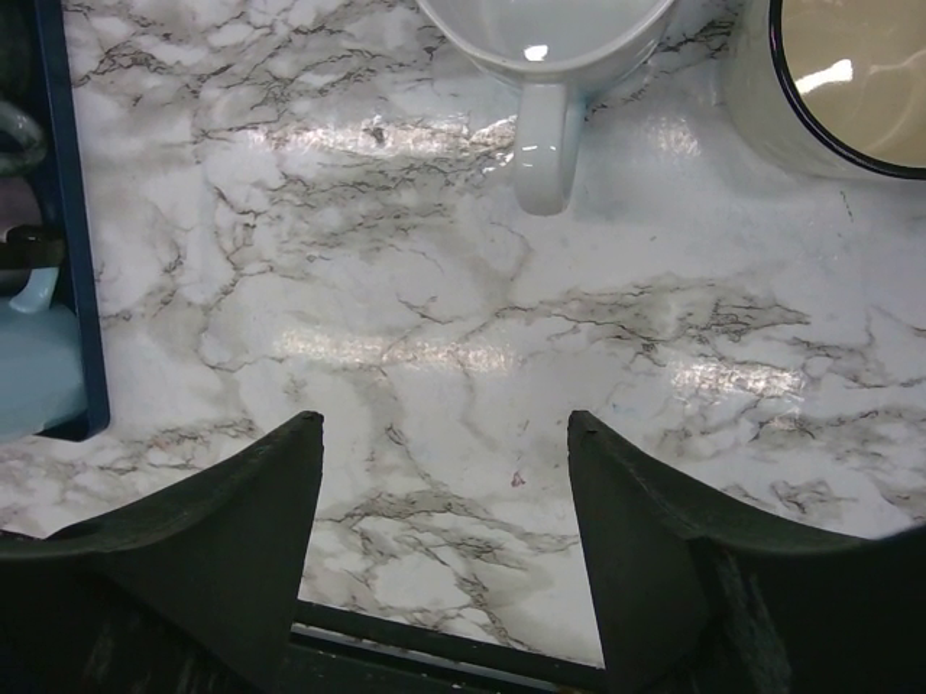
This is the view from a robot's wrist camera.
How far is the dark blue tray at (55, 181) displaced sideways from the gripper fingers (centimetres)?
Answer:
left 21.3
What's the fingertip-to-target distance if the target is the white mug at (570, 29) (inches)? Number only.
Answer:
7.1
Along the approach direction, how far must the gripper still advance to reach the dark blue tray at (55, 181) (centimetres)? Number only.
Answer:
18.4
